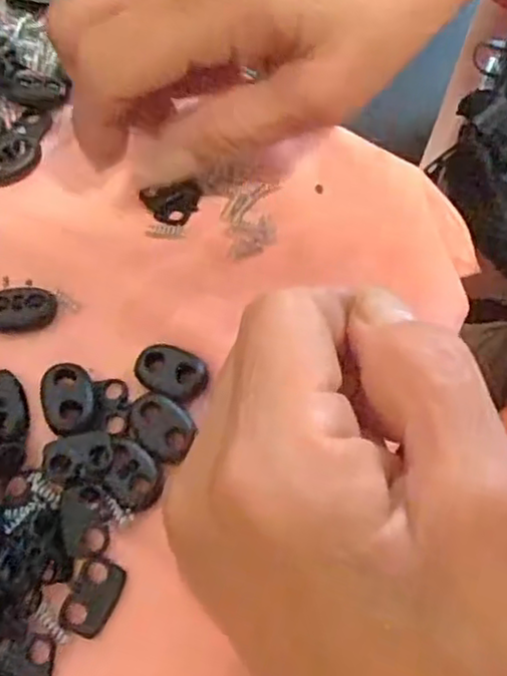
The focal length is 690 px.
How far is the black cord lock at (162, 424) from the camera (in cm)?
19.4
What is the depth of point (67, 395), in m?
0.194
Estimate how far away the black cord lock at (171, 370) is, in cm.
20.2
